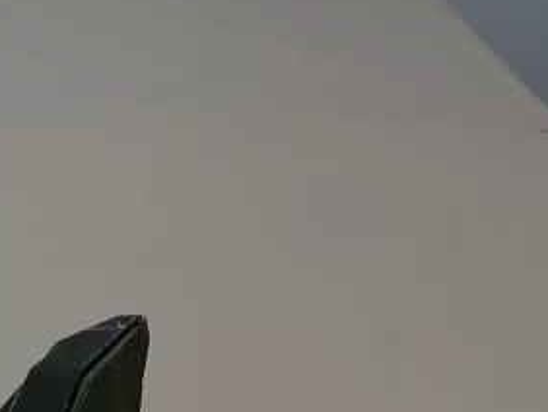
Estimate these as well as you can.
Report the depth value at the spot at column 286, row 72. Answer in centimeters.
43.7 centimeters from the camera.
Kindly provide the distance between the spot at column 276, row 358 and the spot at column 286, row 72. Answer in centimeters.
Close to 23.4 centimeters.
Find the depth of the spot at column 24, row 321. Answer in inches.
9.5 inches from the camera.
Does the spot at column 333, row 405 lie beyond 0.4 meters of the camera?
no
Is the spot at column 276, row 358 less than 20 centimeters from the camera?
no
